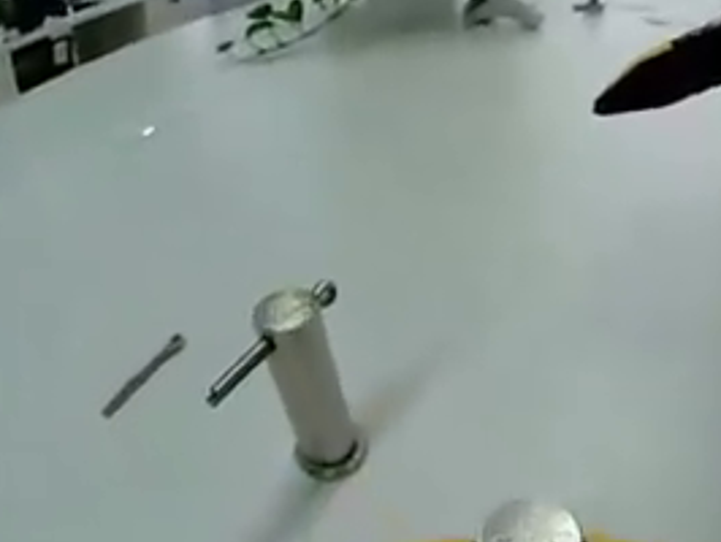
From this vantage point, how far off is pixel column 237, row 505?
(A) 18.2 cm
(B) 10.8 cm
(A) 18.2 cm
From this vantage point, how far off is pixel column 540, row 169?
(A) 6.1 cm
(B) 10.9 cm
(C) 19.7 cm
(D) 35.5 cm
(D) 35.5 cm
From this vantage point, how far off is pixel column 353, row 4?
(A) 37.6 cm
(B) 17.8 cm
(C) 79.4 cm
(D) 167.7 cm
(C) 79.4 cm
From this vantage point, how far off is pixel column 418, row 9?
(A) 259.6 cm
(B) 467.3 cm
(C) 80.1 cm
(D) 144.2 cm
(C) 80.1 cm
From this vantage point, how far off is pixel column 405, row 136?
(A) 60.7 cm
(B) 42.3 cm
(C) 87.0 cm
(B) 42.3 cm
